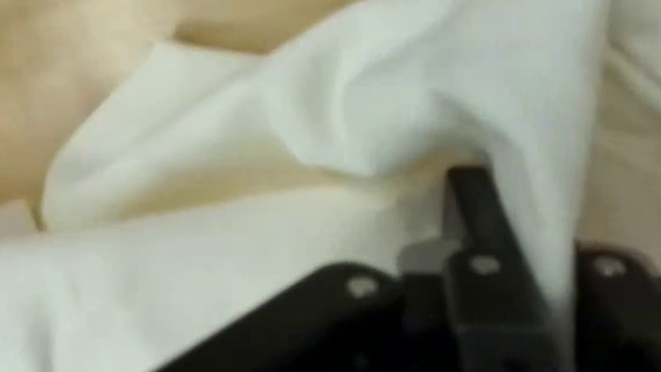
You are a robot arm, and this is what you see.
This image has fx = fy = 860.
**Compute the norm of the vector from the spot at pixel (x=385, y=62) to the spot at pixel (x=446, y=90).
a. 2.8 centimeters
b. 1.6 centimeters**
b

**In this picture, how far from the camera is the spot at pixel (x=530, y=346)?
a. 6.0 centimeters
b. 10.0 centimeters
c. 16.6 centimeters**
b

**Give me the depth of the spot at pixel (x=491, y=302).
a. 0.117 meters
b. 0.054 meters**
a

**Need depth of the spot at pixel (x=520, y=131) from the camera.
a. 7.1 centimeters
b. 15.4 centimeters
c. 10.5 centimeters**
b

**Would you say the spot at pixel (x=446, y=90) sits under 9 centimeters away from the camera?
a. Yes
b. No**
b

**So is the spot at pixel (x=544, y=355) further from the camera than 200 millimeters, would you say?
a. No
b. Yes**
a

